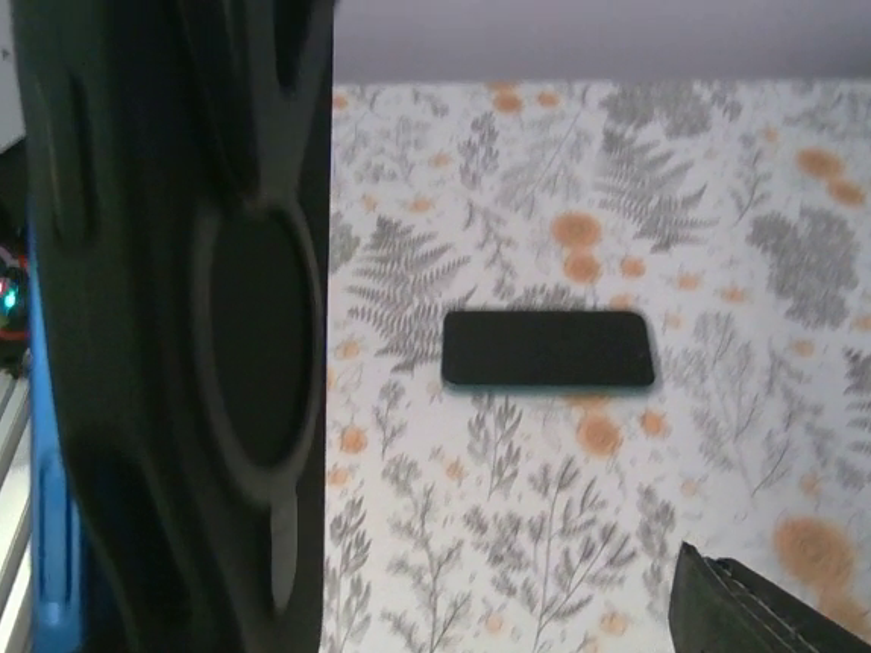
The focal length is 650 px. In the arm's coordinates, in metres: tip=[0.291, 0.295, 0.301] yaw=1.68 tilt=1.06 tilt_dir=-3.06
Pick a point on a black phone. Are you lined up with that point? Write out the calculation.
Black phone: pixel (563, 350)
Going straight down, the gripper lands: below the picture
Offset right in the picture: about 0.078 m
Offset up in the picture: about 0.249 m
Picture right, in the arm's axes = (cos(yaw), sin(yaw)) = (cos(1.68), sin(1.68)) = (-0.109, 0.994)
Picture up, in the arm's axes = (-sin(yaw), cos(yaw)) = (-0.994, -0.109)
Move = offset right * picture right + offset up * picture up = 0.078 * (-0.109, 0.994) + 0.249 * (-0.994, -0.109) = (-0.256, 0.050) m
Target = tip + move = (0.291, 0.295) + (-0.256, 0.050) = (0.035, 0.345) m
Length of the move = sqrt((-0.256)^2 + 0.050^2) = 0.261 m
Lined up (within 0.02 m)? 0.261 >= 0.02, so no
